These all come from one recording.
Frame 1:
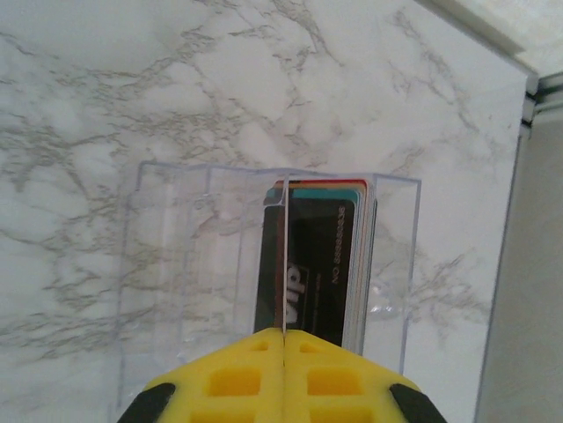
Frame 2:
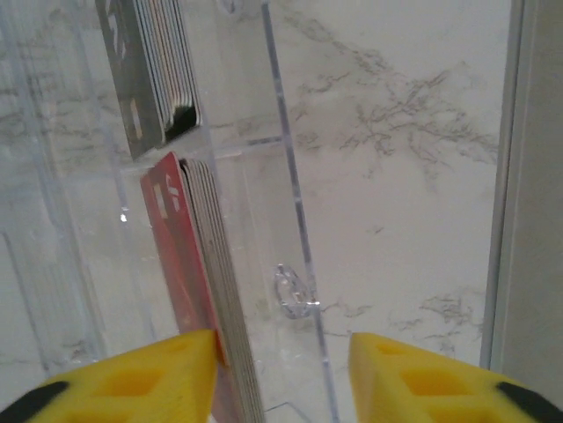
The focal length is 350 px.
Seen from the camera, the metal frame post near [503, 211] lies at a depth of 273mm.
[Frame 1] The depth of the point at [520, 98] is 328mm.
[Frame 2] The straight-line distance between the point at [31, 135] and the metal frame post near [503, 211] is 314mm.
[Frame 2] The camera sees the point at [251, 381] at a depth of 89mm.
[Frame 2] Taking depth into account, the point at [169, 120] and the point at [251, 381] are 70mm apart.
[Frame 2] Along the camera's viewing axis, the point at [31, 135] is 155mm out.
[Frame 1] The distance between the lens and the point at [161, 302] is 187mm.
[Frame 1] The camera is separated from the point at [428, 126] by 273mm.
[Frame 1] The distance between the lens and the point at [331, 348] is 78mm.
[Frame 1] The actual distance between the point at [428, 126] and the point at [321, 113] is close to 101mm.
